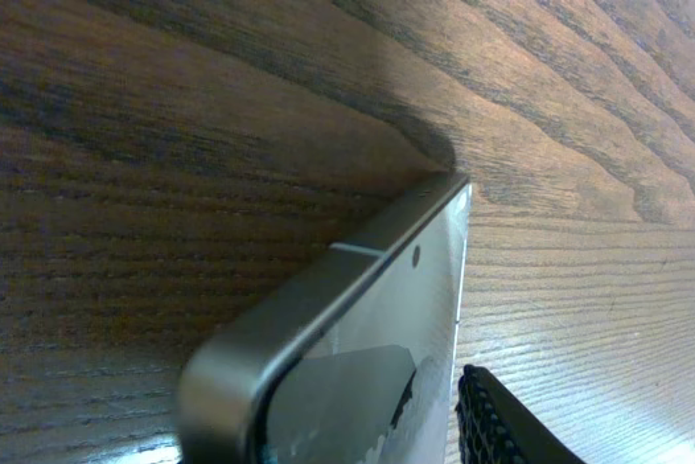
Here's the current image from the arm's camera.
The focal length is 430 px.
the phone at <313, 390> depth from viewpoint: 1.9 in.
